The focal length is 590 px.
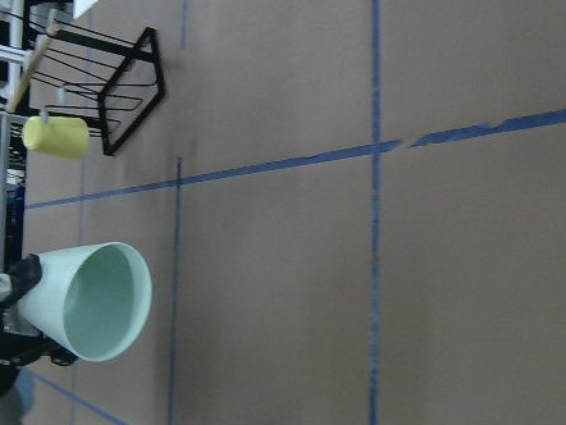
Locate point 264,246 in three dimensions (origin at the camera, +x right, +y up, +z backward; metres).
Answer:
(-0.023, -0.041, -0.721)

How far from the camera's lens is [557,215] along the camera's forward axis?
0.440m

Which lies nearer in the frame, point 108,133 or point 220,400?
point 220,400

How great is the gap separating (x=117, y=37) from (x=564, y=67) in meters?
0.891

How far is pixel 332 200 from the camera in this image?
632mm

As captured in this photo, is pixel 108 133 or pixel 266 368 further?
pixel 108 133

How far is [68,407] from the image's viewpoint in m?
1.194

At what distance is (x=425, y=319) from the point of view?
0.525 meters

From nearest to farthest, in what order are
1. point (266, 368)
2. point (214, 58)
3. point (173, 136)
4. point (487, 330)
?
point (487, 330)
point (266, 368)
point (214, 58)
point (173, 136)

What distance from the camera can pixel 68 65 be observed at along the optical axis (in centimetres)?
130.6

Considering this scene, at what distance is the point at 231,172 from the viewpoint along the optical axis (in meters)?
0.792

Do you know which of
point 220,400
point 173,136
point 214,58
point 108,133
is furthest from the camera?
point 108,133

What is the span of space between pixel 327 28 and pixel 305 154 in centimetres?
14.0

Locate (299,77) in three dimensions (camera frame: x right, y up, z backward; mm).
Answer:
(19, 157, -691)

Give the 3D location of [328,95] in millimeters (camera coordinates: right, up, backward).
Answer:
(50, 128, -649)

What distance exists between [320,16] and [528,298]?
38.7cm

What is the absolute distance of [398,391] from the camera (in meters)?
0.544

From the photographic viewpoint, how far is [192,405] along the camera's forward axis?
2.716 ft

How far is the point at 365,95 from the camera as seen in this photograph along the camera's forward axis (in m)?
0.604

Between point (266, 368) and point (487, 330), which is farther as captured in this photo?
point (266, 368)

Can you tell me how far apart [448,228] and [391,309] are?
9.8 cm

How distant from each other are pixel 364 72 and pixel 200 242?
1.182 ft

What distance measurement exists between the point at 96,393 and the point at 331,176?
71.1 centimetres
